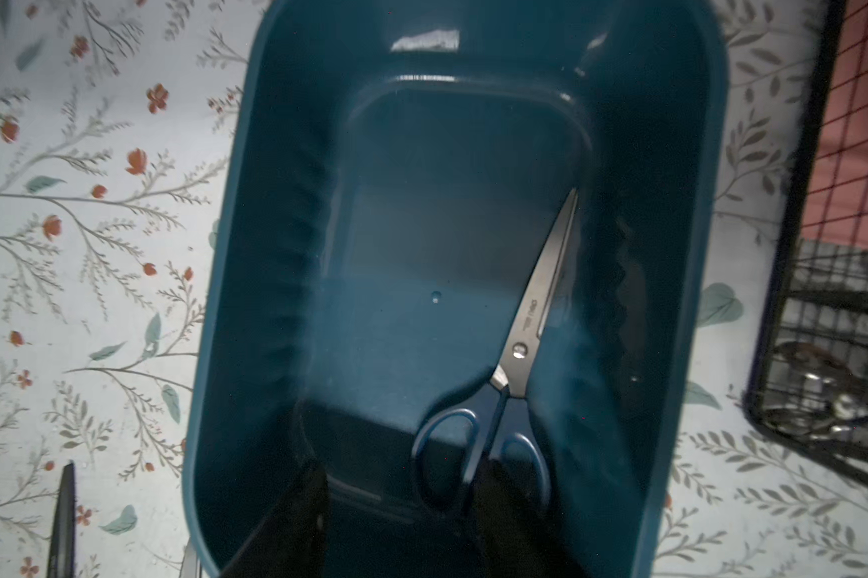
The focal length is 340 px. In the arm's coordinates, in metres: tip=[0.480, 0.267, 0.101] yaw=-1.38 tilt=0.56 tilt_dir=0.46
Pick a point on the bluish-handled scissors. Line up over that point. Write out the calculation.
Bluish-handled scissors: pixel (496, 408)
Spot straight below the gripper: (435, 401)
Gap right in the image ≈ 0.031 m
Gap up in the image ≈ -0.001 m
Image right, in the arm's axes = (cos(yaw), sin(yaw)) = (cos(-1.38), sin(-1.38)) = (0.190, -0.982)
Image up, in the arm's axes = (-sin(yaw), cos(yaw)) = (0.982, 0.190)
Move = gap right × image right + gap up × image up = 0.031 × (0.190, -0.982) + (-0.001) × (0.982, 0.190) = (0.005, -0.031) m
Target = tip + move = (0.480, 0.267) + (0.005, -0.031) = (0.485, 0.236) m
Distance to move = √(0.005² + (-0.031)²) = 0.031 m
Lined up already (within 0.02 m)? 0.031 ≥ 0.02, so no
